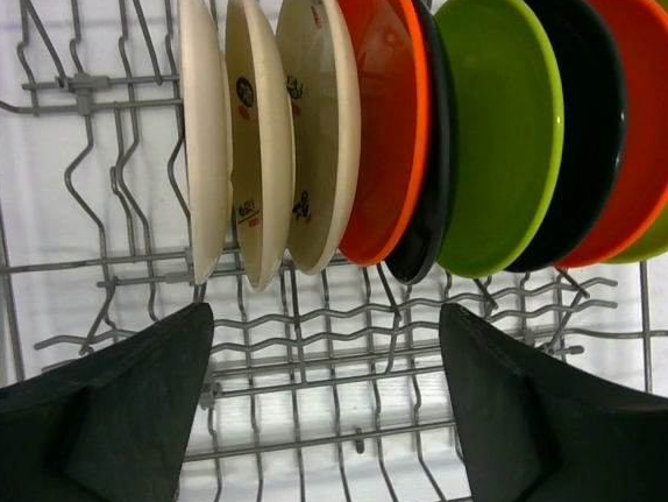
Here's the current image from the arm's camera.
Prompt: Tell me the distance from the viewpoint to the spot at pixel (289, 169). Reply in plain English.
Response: Somewhere near 18 cm.

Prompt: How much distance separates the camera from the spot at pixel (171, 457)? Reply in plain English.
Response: Depth: 11 cm.

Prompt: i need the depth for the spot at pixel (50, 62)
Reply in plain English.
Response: The depth is 29 cm.

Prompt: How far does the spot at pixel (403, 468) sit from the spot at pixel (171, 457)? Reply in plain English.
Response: Estimated: 26 cm.

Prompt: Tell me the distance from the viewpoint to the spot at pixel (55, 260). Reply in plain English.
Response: Estimated at 30 cm.

